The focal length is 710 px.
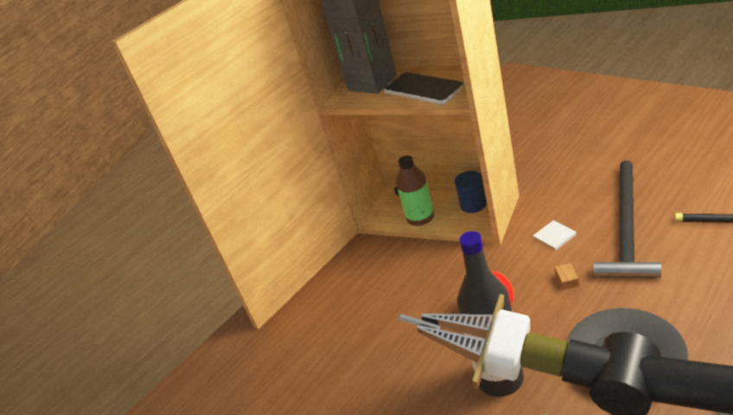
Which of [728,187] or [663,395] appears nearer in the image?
[663,395]

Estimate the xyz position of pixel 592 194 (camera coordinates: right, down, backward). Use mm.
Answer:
(460, -27, -1445)

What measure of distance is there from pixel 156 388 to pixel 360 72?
0.702 meters

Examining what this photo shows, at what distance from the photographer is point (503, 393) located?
1114 millimetres

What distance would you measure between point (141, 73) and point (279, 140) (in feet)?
1.010

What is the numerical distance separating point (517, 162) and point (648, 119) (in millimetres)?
312

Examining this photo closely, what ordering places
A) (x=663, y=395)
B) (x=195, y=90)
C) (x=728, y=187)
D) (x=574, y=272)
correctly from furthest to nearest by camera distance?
(x=728, y=187) → (x=574, y=272) → (x=195, y=90) → (x=663, y=395)

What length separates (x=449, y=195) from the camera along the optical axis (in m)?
1.540

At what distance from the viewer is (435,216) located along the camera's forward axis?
149.6cm

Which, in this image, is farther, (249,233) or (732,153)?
(732,153)

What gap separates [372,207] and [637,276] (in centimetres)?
58.4

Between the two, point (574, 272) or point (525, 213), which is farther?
point (525, 213)

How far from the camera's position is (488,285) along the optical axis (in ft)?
3.285

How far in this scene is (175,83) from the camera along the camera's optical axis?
3.629ft

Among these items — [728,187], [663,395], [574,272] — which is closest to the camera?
[663,395]

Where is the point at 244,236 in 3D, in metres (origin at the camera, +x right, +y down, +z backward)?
(-0.222, 0.052, -1.289)

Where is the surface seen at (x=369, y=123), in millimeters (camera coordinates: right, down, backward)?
(7, -181, -1530)

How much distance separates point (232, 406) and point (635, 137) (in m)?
1.014

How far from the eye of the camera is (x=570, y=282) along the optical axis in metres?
1.250

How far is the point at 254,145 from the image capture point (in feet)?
4.121

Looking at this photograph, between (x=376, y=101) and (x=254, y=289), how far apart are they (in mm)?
420

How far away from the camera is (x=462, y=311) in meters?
1.029

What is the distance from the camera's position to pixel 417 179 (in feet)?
4.673
